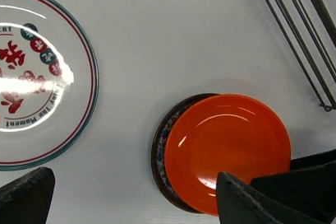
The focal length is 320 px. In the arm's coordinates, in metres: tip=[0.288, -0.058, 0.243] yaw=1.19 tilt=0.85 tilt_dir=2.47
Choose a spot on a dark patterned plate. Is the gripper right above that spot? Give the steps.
Dark patterned plate: at (158, 157)
Spot straight below the gripper: (78, 141)
Error right in the image: about 0.091 m
Error up in the image: about -0.021 m
Image right, in the arm's axes = (cos(yaw), sin(yaw)) = (cos(1.19), sin(1.19)) = (0.372, 0.928)
Image up, in the arm's axes = (-sin(yaw), cos(yaw)) = (-0.928, 0.372)
Move = error right * image right + error up * image up = 0.091 * (0.372, 0.928) + (-0.021) * (-0.928, 0.372) = (0.053, 0.077) m
Target = tip + move = (0.288, -0.058) + (0.053, 0.077) = (0.341, 0.019) m
Distance to move = sqrt(0.053^2 + 0.077^2) = 0.093 m
Lined up (within 0.02 m)? 0.093 >= 0.02, so no
